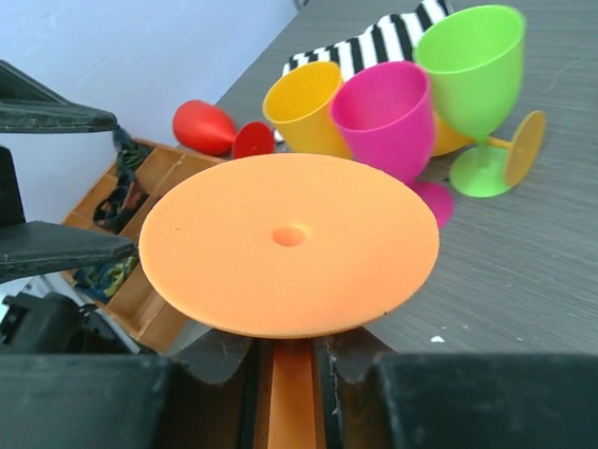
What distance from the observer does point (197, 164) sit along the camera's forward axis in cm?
65.1

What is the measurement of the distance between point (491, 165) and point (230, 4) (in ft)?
2.046

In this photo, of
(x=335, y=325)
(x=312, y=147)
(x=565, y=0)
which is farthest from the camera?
(x=565, y=0)

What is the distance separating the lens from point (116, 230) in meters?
0.611

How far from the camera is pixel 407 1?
2.361ft

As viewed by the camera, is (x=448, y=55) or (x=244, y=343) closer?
(x=244, y=343)

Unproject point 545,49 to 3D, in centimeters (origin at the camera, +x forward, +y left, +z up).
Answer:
(52.0, -30.7, 21.8)

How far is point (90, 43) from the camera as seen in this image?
67.6cm

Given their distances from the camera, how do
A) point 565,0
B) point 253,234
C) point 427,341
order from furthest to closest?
point 565,0 → point 427,341 → point 253,234

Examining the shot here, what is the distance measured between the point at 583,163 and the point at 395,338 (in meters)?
0.256

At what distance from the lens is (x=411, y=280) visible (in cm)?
9.3

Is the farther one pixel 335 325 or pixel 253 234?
pixel 253 234

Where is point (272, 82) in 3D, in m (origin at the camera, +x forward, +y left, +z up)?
(0.758, 0.049, 0.255)

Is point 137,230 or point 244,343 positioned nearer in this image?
point 244,343

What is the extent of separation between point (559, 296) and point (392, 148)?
0.633 feet

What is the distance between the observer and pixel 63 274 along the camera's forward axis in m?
0.586

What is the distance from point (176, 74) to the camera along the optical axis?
0.790 m

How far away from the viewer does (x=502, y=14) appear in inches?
13.43

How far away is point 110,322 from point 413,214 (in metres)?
0.564

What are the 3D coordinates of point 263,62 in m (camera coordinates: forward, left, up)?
(0.813, 0.068, 0.313)

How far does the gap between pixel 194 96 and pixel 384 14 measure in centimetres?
38.3

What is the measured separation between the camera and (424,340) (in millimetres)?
380

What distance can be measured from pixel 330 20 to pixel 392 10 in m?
0.127
